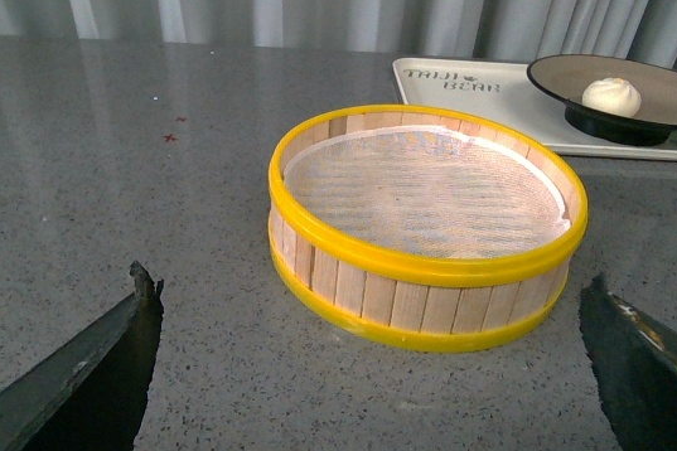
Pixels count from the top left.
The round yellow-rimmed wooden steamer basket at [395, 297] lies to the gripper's right.
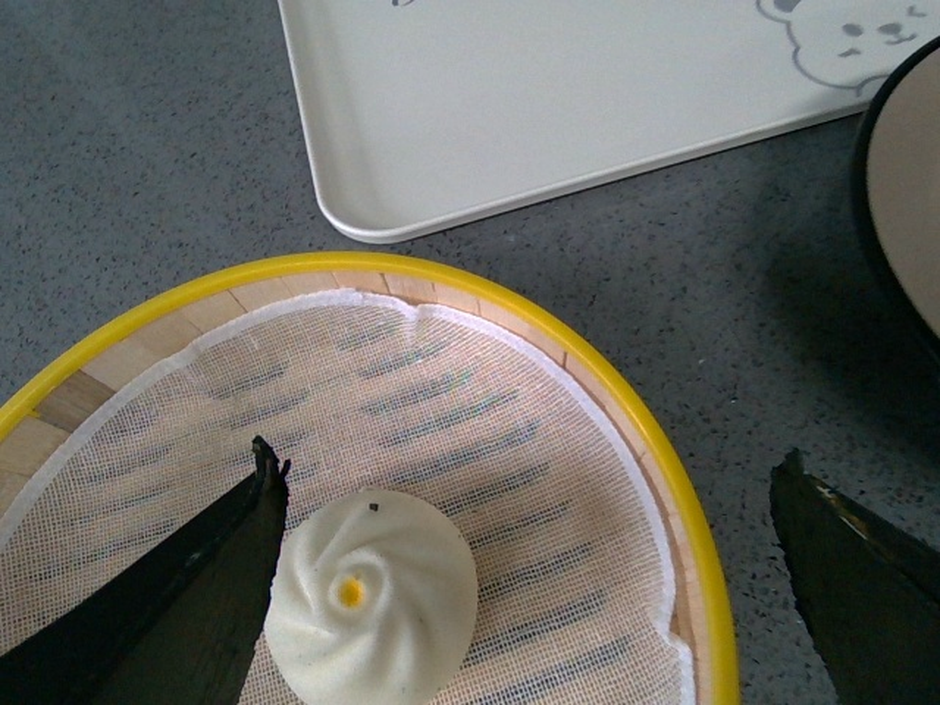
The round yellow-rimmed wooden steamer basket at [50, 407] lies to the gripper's left.
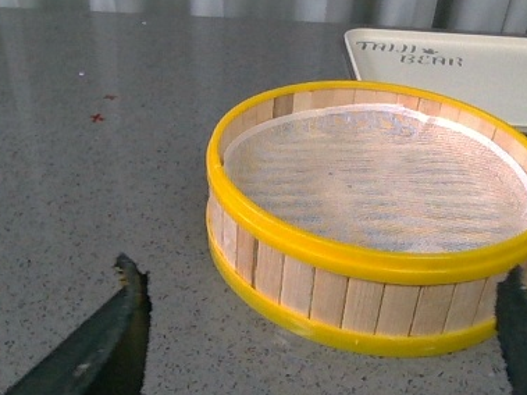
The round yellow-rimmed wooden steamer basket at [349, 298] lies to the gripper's right.
